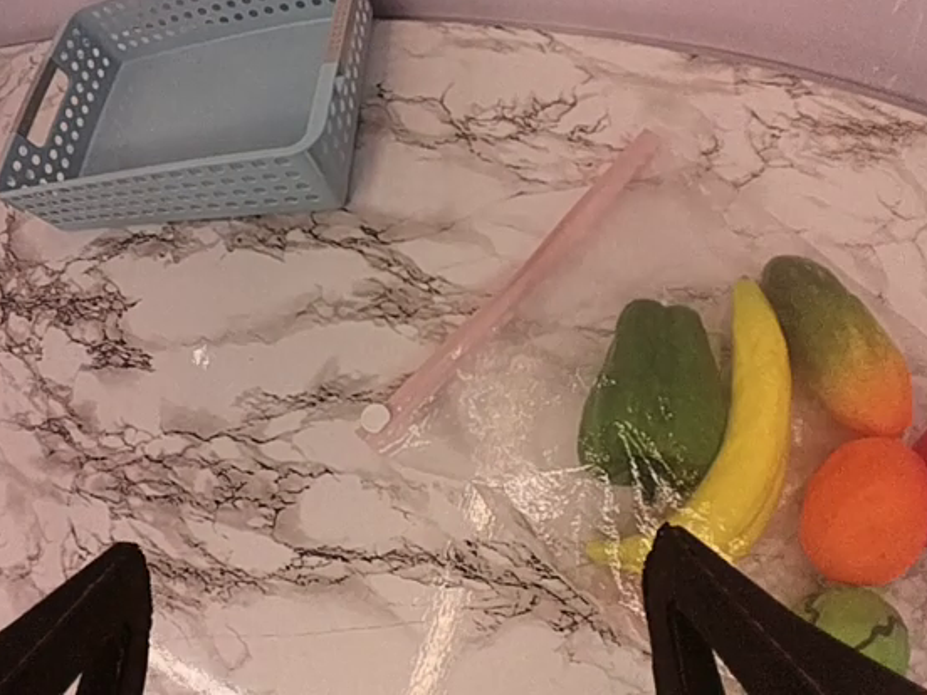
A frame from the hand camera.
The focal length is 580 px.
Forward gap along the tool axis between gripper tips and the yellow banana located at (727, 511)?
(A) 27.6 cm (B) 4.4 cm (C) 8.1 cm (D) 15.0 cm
(C)
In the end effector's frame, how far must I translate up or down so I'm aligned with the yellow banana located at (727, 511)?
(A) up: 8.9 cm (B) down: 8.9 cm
(B)
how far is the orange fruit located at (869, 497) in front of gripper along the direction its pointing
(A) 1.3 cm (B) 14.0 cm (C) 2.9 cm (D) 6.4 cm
(D)
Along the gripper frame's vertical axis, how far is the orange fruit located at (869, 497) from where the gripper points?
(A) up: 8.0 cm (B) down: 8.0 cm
(B)
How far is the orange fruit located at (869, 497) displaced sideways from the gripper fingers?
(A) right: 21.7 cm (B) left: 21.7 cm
(A)
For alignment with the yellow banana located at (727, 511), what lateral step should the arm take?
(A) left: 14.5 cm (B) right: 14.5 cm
(B)
